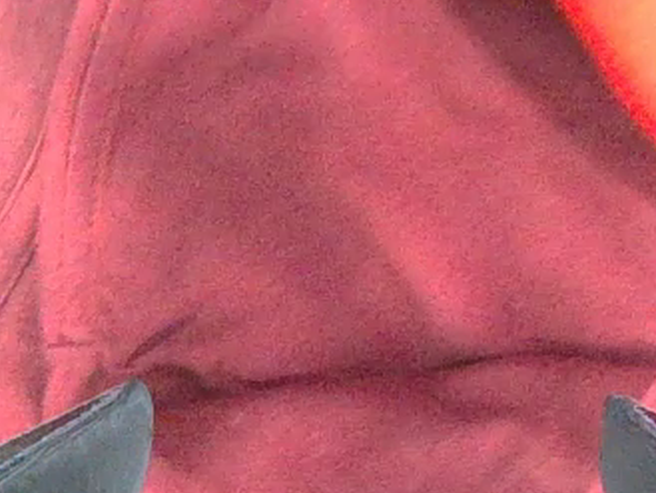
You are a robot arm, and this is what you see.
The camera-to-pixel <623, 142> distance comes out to 19 cm.
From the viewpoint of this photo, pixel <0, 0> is 16 cm away.
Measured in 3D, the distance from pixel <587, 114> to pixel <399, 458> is 10 cm.
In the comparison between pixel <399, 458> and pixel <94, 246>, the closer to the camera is pixel <94, 246>.
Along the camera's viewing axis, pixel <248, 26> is 17 cm out.
